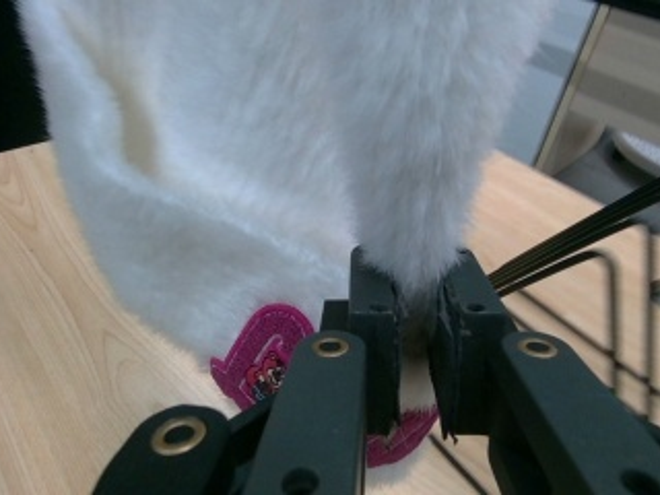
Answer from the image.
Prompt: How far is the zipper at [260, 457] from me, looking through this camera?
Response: I don't see any zipper in this image.

